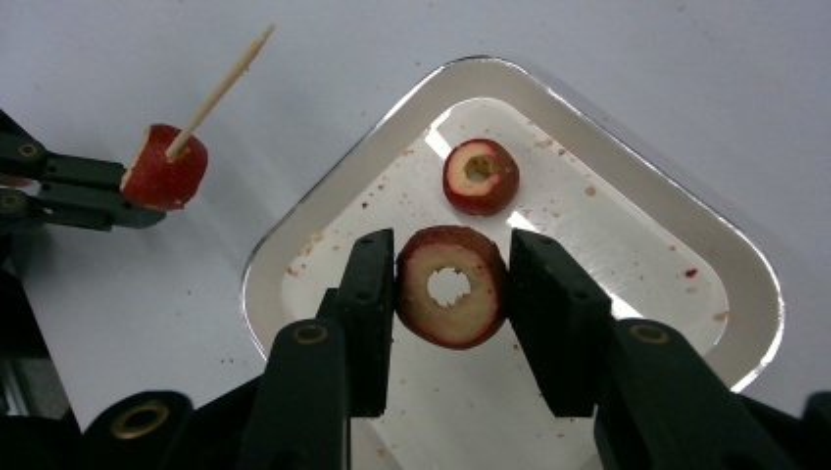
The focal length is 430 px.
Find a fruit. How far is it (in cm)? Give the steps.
Pixel: (457, 326)
Edges: (451, 226), (451, 347)
Apparent span = 347 - 226 = 121 px
Real span ≈ 2.4 cm
Distance = focal length * real span / apparent span = 430 * 2.4 / 121 = 8.5 cm
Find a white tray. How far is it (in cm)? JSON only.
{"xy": [684, 275], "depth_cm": 14.5}
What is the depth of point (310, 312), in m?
0.183
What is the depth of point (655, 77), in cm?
16.6
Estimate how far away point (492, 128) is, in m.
0.179
